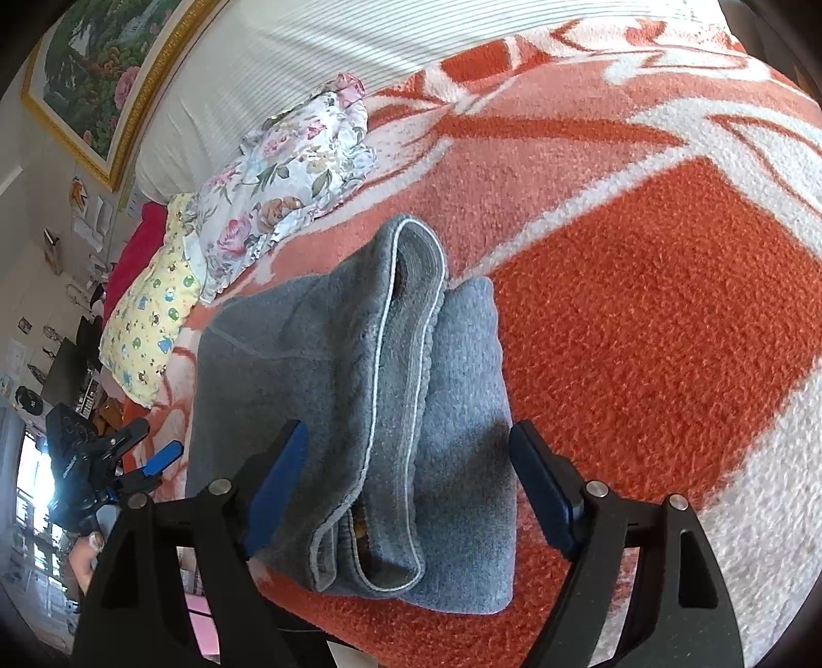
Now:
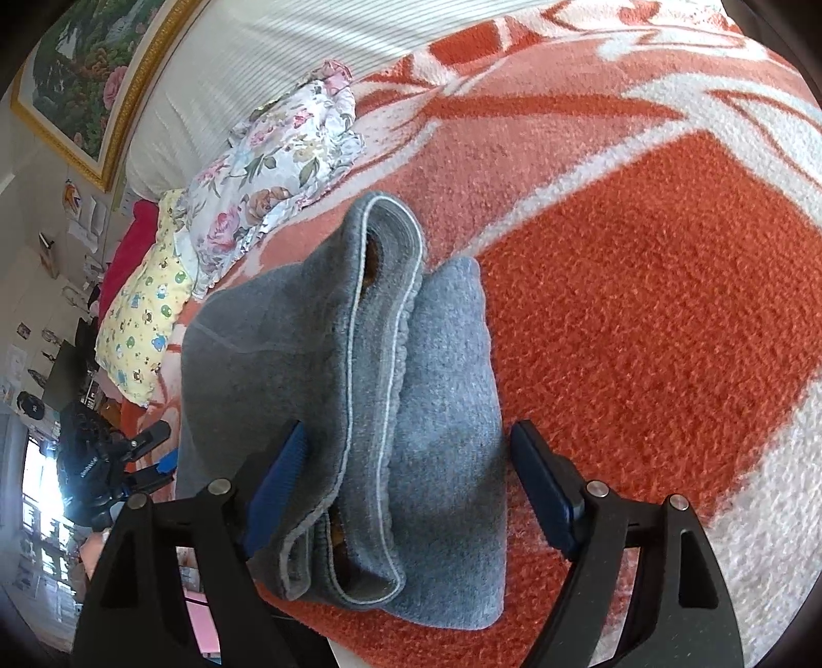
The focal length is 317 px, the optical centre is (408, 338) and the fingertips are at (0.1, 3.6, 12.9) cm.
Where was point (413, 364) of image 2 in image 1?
[437, 372]
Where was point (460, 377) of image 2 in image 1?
[477, 385]
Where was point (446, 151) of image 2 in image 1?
[458, 171]
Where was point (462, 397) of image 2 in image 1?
[479, 402]
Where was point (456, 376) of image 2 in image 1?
[474, 384]
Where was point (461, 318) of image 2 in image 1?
[479, 332]
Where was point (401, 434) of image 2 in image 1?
[425, 434]
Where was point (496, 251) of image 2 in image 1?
[506, 270]
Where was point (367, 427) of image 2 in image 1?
[396, 428]
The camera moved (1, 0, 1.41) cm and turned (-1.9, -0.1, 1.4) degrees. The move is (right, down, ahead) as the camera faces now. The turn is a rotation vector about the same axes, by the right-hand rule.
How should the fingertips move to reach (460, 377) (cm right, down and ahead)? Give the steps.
Same point in image 1: (477, 385)
Lens distortion: too large to triangulate
Estimated depth ≈ 11.8 cm
Right of the camera = (x − centre x) × depth / focal length = (460 − 408) × 11.8 / 317 = 1.9 cm
Down from the camera = (y − centre y) × depth / focal length = (377 − 338) × 11.8 / 317 = 1.5 cm
Offset = (right, down, depth) − fingertips = (1.9, 1.5, 11.8) − (0.1, 3.6, 12.9) = (1.8, -2.1, -1.1) cm
Between the fingers? no
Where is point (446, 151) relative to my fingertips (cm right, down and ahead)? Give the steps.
Same point in image 1: (458, 171)
Lens distortion: too large to triangulate
Estimated depth ≈ 26.0 cm
Right of the camera ≈ 3.6 cm
Down from the camera ≈ -17.6 cm
Offset = (right, down, depth) − fingertips = (3.6, -17.6, 26.0) − (0.1, 3.6, 12.9) = (3.5, -21.2, 13.1) cm
Between the fingers? no
